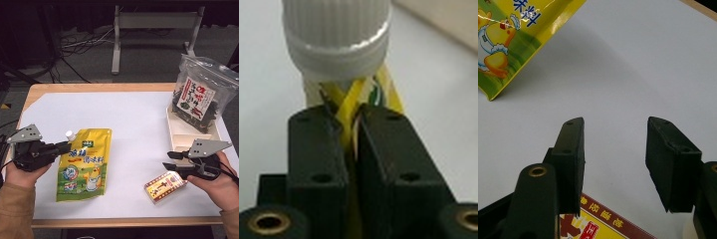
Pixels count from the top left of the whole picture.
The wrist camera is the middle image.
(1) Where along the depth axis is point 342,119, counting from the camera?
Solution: 12cm from the camera.
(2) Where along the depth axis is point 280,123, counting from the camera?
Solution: 33cm from the camera.
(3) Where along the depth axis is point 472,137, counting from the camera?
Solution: 36cm from the camera.
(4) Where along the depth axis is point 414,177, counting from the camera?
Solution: 9cm from the camera.
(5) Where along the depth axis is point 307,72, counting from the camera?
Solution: 12cm from the camera.
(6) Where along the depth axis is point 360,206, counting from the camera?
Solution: 10cm from the camera.
